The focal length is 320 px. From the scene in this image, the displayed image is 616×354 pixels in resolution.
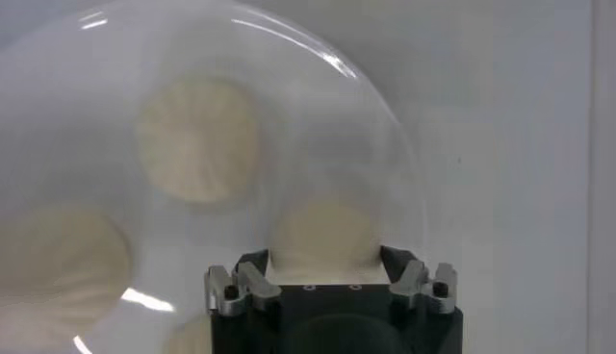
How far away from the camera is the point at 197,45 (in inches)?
8.16

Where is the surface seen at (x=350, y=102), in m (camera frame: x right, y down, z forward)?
(0.029, -0.058, 0.229)

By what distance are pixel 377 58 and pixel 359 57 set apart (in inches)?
0.61

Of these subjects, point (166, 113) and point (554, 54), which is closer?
point (166, 113)

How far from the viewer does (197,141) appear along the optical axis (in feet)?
0.71

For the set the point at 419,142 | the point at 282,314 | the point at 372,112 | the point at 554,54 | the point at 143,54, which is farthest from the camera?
the point at 554,54

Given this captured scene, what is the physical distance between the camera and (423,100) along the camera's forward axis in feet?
0.85

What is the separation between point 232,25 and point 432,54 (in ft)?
0.53

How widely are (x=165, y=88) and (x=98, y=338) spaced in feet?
0.56

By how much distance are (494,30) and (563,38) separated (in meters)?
0.07

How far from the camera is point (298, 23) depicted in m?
0.23

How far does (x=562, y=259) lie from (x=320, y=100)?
0.904ft

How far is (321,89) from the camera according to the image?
8.89 inches

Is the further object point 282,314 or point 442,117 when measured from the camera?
point 442,117

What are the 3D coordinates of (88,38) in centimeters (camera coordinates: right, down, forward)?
(-13.5, -8.7, 19.0)

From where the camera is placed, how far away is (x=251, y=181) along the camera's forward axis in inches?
8.94

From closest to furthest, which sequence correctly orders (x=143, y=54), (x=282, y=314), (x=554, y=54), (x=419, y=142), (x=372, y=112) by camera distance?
(x=282, y=314) → (x=143, y=54) → (x=372, y=112) → (x=419, y=142) → (x=554, y=54)

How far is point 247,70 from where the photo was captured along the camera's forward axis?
0.715 ft

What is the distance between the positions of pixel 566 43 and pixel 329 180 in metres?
0.26

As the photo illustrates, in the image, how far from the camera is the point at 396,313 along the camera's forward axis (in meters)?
0.15

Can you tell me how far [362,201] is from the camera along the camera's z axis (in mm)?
242

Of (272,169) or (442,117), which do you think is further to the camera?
(442,117)

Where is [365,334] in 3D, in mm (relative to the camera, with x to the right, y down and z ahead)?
(22, 62, 130)
